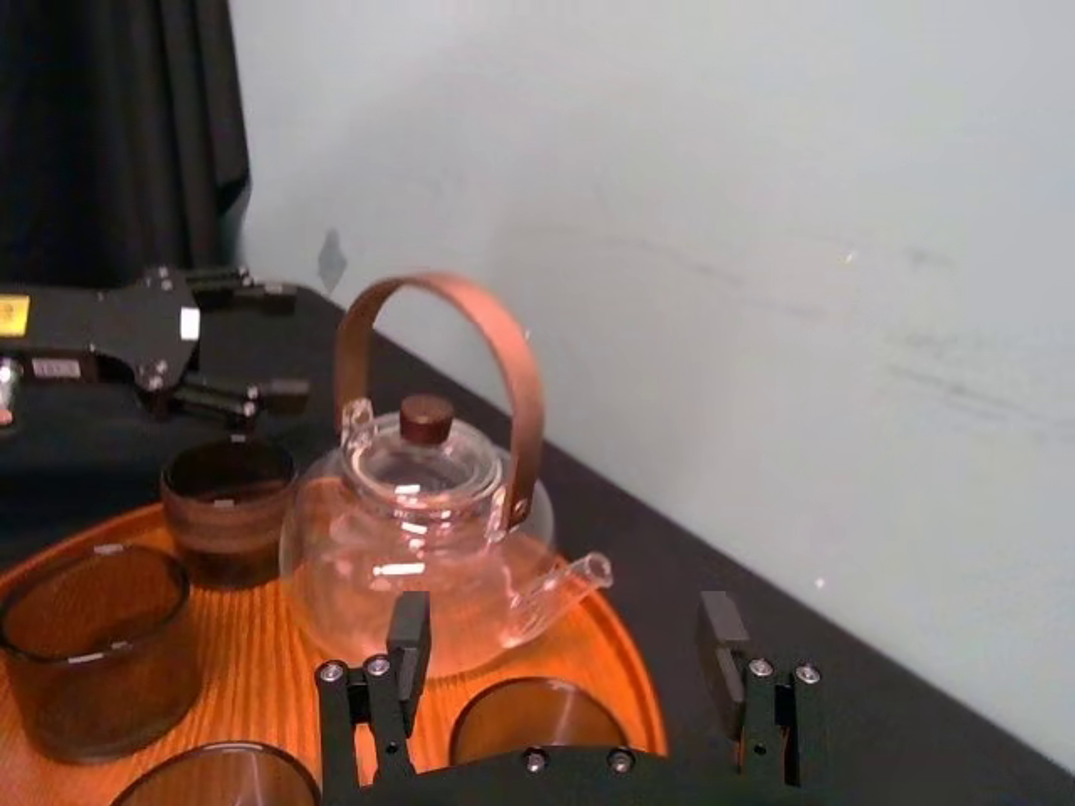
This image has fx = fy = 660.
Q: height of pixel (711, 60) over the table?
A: Approx. 29.9 cm
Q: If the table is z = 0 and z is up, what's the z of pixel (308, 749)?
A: Approx. 0.0 cm
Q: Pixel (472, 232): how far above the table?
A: Approx. 14.3 cm
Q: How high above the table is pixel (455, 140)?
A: Approx. 21.6 cm
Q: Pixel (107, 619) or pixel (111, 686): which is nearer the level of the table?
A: Pixel (107, 619)
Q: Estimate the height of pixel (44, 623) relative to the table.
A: Approx. 4.1 cm
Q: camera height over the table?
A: Approx. 27.3 cm
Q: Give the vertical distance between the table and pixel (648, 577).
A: Approx. 0.0 cm
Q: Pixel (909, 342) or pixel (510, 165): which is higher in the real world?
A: Pixel (510, 165)
